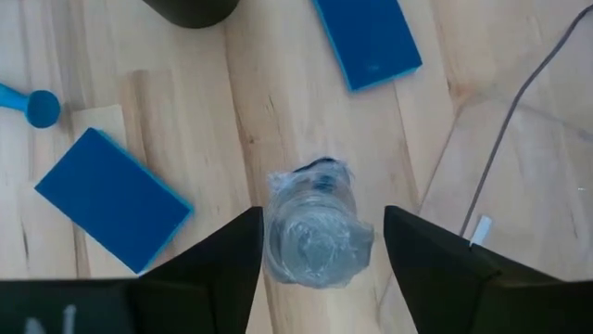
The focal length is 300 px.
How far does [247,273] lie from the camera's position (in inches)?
3.31

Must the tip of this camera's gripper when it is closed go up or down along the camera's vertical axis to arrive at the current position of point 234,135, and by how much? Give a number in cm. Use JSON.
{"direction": "up", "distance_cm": 4.7}

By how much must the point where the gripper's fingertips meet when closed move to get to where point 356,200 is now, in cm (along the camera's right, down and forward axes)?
(3.8, 0.7, 14.1)

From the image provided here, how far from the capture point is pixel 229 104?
251 mm

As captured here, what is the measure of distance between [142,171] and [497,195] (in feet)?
0.97

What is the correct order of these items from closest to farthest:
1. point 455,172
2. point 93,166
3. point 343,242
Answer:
1. point 343,242
2. point 93,166
3. point 455,172

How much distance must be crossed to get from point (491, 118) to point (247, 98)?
21.1cm

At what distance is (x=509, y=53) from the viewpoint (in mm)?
264

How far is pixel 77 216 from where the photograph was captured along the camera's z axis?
228 millimetres

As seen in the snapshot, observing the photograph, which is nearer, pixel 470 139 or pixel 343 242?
pixel 343 242

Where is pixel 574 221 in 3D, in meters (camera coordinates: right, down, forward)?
(0.238, 0.044, 0.256)

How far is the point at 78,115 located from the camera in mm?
246

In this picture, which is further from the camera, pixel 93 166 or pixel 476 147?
pixel 476 147

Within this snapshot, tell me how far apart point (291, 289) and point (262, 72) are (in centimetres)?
18.1

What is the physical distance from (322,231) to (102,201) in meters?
0.21

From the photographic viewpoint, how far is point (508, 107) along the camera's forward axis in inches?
10.24

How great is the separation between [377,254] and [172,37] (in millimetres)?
251

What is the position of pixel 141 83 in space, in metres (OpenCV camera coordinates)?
(-0.132, -0.072, 0.250)

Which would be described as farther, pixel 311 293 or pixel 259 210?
pixel 311 293

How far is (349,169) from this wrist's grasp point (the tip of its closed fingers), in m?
0.15

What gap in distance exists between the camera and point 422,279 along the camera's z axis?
79 millimetres

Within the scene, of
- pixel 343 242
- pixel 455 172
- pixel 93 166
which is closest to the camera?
pixel 343 242

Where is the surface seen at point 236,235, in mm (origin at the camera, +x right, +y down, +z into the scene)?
(-17, 17, 81)

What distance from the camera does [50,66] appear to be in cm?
24.8

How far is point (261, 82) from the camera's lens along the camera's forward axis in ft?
0.83

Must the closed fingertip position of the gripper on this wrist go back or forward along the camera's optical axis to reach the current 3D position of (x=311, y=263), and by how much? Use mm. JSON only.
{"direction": "back", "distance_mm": 21}

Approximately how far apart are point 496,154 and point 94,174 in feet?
1.09
